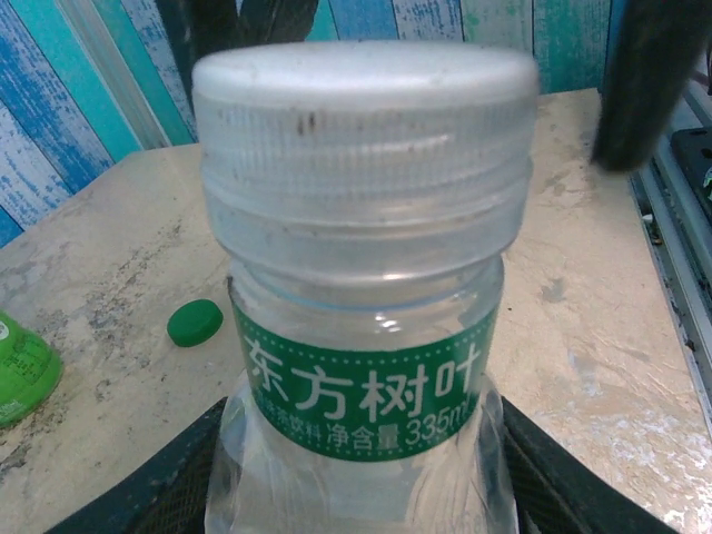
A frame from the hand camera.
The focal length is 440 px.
<question>how far away is point [315, 138] from the camera in this shot
Measure in centimetres.</question>
<answer>3.8 cm.</answer>
<question>does point [286, 470] sit closer to the lens than point [73, 108] does
(yes/no)</question>
<answer>Yes</answer>
<question>What's the distance to point [207, 266] from the camera position (centimetres)?</question>
<answer>Roughly 39.4 cm from the viewpoint.</answer>
<question>Judging from the image, how far is point [73, 108] from point [315, 138] (centimetres)?</question>
<answer>Approximately 79.4 cm.</answer>
